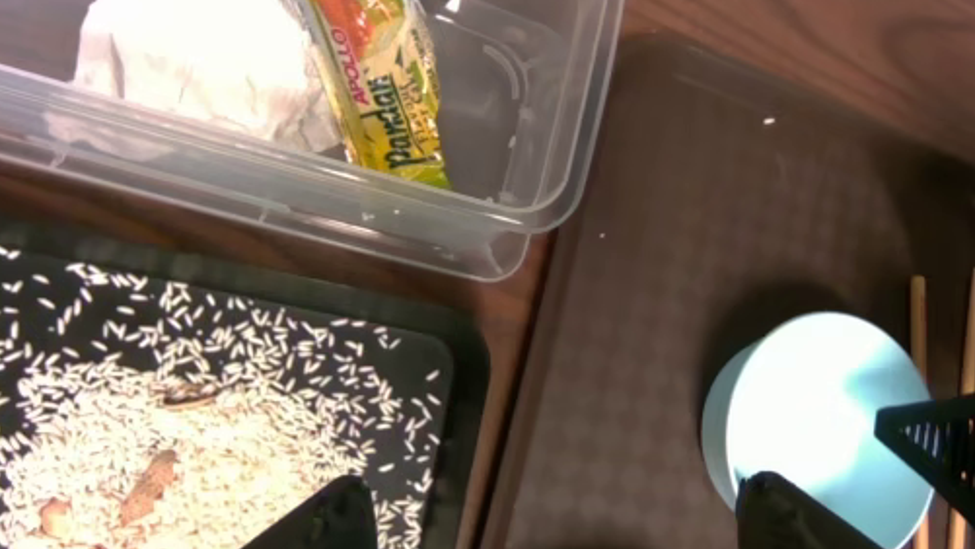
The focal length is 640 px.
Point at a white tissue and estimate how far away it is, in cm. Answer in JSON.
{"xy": [193, 41], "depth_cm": 27.5}
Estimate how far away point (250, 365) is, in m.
0.274
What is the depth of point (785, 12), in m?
0.388
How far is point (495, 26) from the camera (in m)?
0.328
